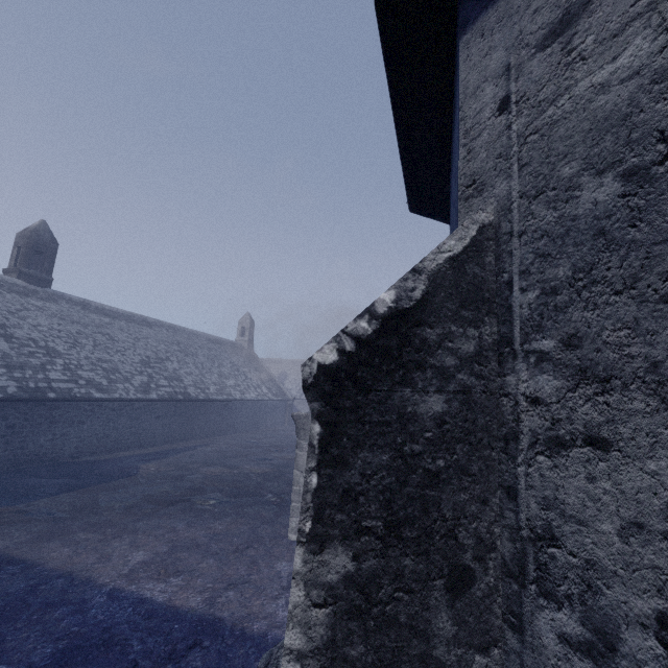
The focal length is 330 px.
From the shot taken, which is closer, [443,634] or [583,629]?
[583,629]

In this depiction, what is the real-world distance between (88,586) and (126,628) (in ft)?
5.64

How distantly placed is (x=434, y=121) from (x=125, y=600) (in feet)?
30.1

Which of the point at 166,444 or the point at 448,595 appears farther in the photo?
the point at 166,444

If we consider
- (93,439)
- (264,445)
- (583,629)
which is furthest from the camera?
(264,445)

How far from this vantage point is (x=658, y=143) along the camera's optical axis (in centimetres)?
144

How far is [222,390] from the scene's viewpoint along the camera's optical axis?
27.6m

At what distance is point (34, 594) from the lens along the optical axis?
6.04m

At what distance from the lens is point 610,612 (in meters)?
1.35

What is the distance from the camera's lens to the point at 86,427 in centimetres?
1644

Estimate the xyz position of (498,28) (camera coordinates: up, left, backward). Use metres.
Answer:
(2.08, -1.12, -2.27)

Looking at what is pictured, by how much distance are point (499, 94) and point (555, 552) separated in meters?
2.65

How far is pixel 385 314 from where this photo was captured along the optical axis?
6.39ft

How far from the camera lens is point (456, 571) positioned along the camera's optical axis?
1725 millimetres

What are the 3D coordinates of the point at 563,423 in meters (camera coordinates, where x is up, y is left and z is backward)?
(-0.43, -1.09, -1.59)

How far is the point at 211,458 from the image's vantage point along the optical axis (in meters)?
18.1

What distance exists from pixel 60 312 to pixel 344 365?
2460 centimetres

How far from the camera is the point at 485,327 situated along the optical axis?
195 centimetres

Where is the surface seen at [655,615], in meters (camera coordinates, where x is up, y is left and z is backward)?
(-1.05, -1.20, -1.24)

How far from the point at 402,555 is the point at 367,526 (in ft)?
0.74

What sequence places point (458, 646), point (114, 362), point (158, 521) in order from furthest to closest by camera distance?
point (114, 362), point (158, 521), point (458, 646)

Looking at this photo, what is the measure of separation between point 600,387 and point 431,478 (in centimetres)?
91

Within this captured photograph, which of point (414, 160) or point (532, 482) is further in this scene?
point (414, 160)
